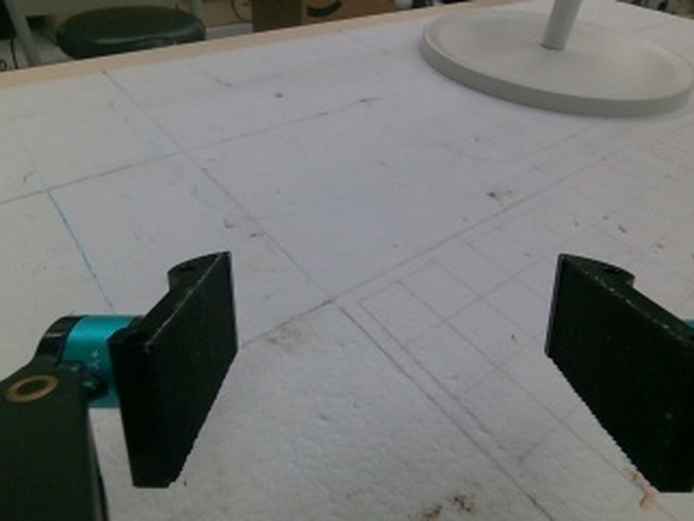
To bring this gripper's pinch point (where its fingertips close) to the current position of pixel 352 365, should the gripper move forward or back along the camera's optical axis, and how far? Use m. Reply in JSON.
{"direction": "forward", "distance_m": 0.034}

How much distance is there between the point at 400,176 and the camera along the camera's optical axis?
0.234m

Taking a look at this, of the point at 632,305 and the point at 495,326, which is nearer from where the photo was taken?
the point at 632,305

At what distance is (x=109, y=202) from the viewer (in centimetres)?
20.4

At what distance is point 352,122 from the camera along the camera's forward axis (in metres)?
0.277

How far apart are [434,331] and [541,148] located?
160 millimetres

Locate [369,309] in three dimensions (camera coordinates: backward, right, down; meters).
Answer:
(-0.166, 0.008, 0.017)

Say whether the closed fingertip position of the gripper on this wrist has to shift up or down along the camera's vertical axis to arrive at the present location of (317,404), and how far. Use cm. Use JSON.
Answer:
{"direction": "down", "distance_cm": 3.4}

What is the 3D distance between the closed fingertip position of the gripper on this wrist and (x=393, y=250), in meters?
0.079

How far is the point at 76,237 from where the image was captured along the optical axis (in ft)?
0.608

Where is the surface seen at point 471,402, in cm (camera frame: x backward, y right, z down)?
(-14.1, 3.7, 4.3)

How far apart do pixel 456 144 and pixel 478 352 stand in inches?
5.77

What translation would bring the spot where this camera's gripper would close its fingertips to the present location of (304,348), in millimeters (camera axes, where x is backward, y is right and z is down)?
(-38, -23, 21)

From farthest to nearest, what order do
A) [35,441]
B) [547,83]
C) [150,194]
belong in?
[547,83]
[150,194]
[35,441]

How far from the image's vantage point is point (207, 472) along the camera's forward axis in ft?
0.394

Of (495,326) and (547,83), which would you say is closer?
(495,326)

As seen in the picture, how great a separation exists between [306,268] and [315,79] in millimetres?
195

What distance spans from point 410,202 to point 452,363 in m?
0.090

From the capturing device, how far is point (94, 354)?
7.6 cm

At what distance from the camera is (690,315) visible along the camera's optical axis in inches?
6.83

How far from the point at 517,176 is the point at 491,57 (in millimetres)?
152

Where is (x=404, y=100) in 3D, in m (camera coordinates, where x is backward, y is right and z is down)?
(-0.307, 0.037, -0.104)

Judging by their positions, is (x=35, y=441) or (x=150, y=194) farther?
(x=150, y=194)

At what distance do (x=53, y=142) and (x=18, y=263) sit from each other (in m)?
0.096

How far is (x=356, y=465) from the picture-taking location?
12.4 cm

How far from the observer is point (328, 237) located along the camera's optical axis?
19.5 centimetres

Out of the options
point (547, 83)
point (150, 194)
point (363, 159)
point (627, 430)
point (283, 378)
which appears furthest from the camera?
point (547, 83)
